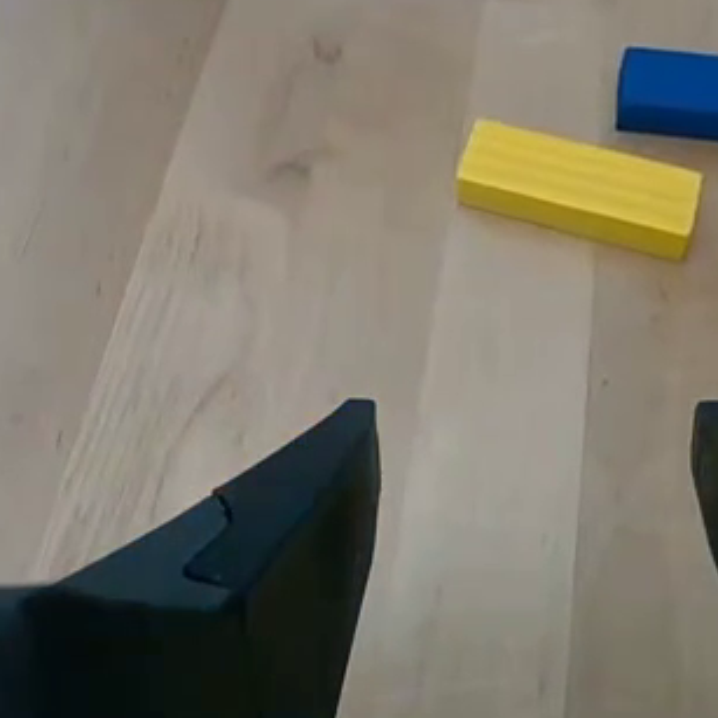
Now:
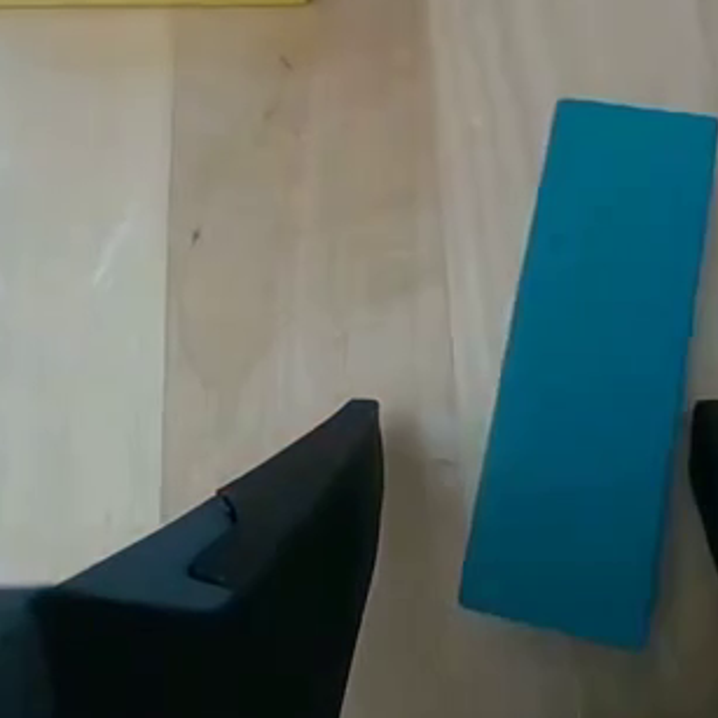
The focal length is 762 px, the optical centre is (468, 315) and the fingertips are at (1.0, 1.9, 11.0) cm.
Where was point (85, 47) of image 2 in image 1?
[537, 249]
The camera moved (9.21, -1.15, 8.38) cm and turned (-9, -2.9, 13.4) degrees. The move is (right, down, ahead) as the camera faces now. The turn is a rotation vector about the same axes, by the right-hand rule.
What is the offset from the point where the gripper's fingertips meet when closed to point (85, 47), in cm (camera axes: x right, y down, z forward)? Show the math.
In image 1: (537, 249)
Lens distortion: small
With the camera's turn undone = (537, 249) rotated by (9, 2.9, -13.4) degrees = (546, 107)
Disparity in x = 546 - 85 = 461 px
Pixels from centre = 546 - 468 = 78 px
Depth = (focal length × move right - pixels from centre × move ahead) / disparity = (762 × 9.21 - 78 × 8.38) / 461 = (7018.02 - 653.64) / 461 = 6364.38 / 461 = 13.8 cm
Right of the camera = (x - centre x) × depth / focal length = (85 - 468) × 13.8 / 762 = -6.9 cm
Down from the camera = (y - centre y) × depth / focal length = (47 - 315) × 13.8 / 762 = -4.9 cm
Offset = (right, down, depth) - fingertips = (-6.9, -4.9, 13.8) - (1.0, 1.9, 11.0) = (-7.9, -6.8, 2.8) cm
Between the fingers? no
